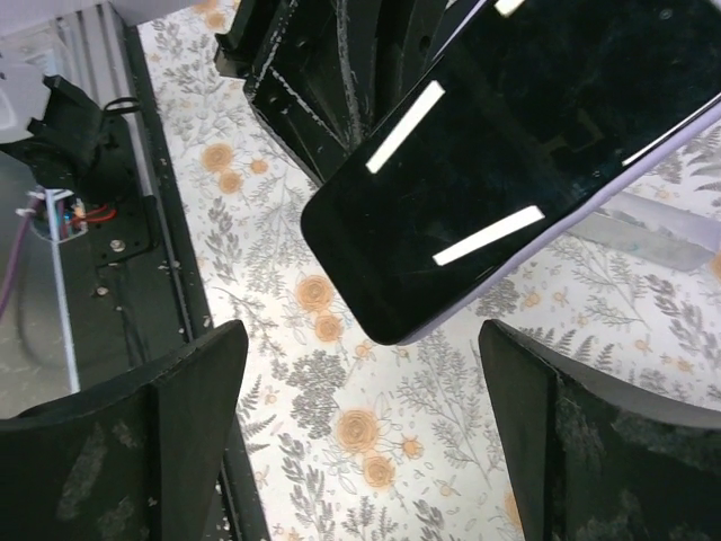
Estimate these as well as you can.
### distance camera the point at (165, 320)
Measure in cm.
47.8

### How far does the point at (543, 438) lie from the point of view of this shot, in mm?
96

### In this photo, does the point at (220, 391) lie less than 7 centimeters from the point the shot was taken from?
no

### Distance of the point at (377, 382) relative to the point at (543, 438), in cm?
35.3

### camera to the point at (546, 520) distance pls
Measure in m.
0.094

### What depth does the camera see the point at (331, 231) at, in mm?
183

